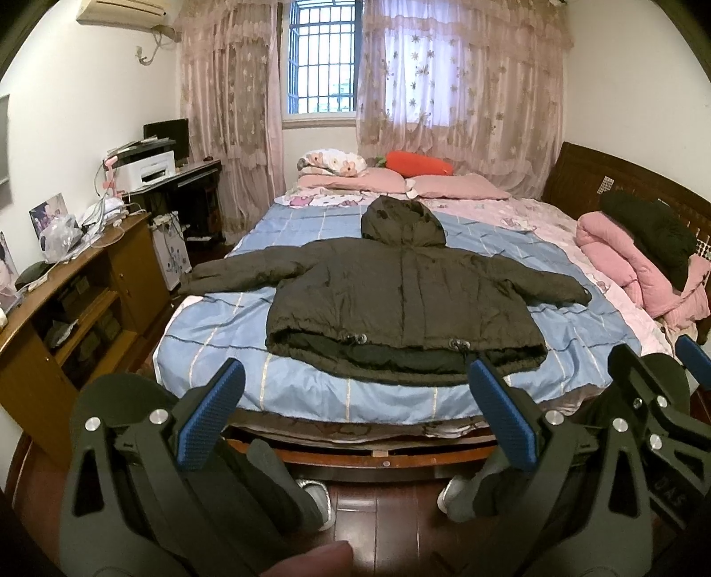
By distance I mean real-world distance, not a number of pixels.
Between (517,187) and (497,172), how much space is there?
0.211 m

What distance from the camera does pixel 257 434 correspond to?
54.0 centimetres

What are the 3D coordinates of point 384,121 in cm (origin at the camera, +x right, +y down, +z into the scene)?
(19.9, -111.9, 167.3)

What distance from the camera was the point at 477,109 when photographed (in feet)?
5.125

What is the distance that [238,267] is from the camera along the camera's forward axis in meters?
0.713

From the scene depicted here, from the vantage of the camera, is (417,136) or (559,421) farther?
(417,136)

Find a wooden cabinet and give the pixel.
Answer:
(89, 284)

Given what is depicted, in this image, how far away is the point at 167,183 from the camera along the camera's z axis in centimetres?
124.9

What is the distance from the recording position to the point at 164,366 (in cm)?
45.4

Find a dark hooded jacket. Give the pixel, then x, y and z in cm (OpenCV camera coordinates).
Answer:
[400,289], at (10.9, 2.0, 66.8)

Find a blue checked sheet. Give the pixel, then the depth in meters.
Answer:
[213,329], 0.542 meters

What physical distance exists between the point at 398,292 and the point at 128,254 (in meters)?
1.250

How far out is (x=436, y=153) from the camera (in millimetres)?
1786

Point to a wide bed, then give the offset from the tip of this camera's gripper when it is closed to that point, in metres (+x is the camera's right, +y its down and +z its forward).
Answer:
(311,386), offset (-0.078, 0.152, 0.322)

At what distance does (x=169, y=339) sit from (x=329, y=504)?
2.028 ft

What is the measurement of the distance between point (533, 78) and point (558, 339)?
2.076m

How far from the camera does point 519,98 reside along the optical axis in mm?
1449

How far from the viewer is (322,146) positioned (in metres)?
1.840

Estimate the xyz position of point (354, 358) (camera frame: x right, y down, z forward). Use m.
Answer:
(-0.003, 0.137, 0.474)

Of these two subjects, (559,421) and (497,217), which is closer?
(559,421)

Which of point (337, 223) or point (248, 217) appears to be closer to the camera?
point (337, 223)
